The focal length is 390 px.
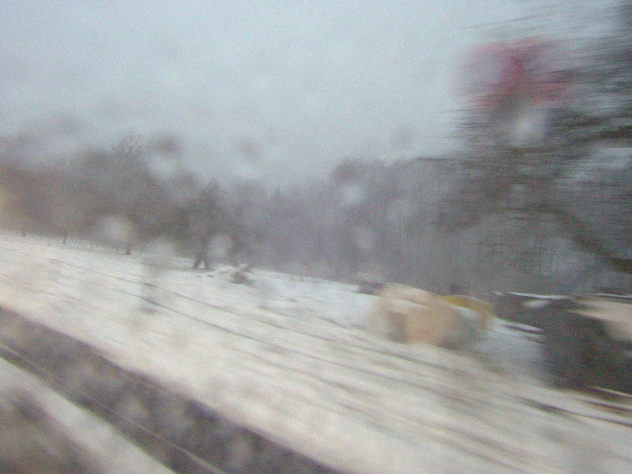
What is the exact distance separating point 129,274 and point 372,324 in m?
7.80

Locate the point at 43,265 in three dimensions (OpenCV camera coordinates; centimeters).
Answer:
(-690, 70, 975)

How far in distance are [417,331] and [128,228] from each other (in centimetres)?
2658

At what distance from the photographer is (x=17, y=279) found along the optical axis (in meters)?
6.60

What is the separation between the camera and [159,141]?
113cm

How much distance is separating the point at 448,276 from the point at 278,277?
19.6 meters

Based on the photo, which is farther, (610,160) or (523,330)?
(523,330)

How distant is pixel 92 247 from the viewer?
31.8 metres

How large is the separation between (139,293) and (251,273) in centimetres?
1090

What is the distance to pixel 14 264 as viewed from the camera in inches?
350

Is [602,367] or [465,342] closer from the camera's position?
[602,367]

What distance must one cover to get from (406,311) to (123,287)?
618cm

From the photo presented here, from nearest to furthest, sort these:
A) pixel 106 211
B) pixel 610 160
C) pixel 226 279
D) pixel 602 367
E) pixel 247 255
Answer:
1. pixel 610 160
2. pixel 602 367
3. pixel 226 279
4. pixel 247 255
5. pixel 106 211

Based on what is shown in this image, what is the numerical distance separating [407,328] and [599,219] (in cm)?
475

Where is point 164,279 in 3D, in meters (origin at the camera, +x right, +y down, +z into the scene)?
(-4.89, 1.32, 12.52)

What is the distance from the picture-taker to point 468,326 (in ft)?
31.6

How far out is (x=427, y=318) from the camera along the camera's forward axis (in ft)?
27.3

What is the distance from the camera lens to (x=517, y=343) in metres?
11.4

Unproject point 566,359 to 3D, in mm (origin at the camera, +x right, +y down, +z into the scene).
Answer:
(3802, 1788, 5934)

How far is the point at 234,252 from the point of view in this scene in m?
23.8

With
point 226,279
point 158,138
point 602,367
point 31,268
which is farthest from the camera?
point 226,279

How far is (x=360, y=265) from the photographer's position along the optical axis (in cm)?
2751

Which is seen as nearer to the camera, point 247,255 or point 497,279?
point 497,279
